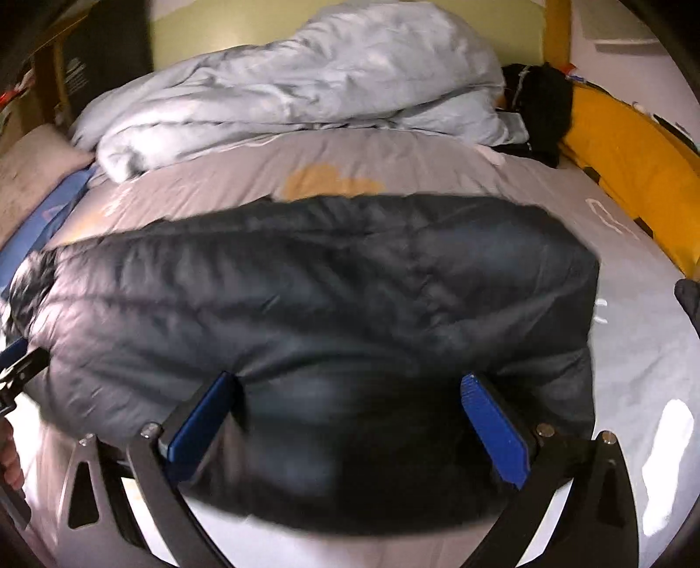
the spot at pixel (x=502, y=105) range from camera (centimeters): 49.3
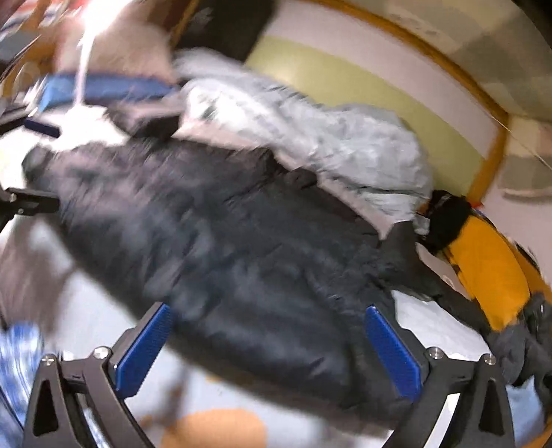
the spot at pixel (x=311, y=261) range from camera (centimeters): 28.3
